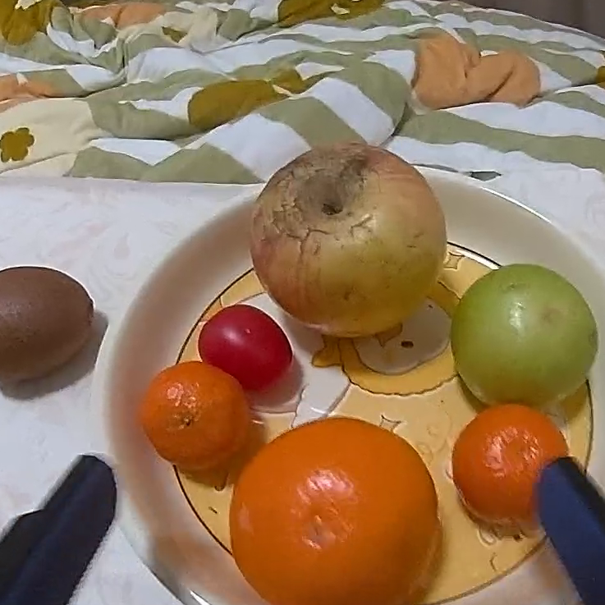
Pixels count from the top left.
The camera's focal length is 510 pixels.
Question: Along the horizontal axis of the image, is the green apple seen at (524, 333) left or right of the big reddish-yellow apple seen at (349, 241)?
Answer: Right

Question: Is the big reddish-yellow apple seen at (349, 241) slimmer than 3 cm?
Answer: No

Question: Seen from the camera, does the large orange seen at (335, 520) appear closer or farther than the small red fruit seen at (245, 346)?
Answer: Closer

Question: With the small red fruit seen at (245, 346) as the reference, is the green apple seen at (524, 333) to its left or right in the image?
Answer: Right

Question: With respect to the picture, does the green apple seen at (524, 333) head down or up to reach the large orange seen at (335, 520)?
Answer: Down

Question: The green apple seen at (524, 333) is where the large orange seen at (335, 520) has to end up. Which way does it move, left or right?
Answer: Right

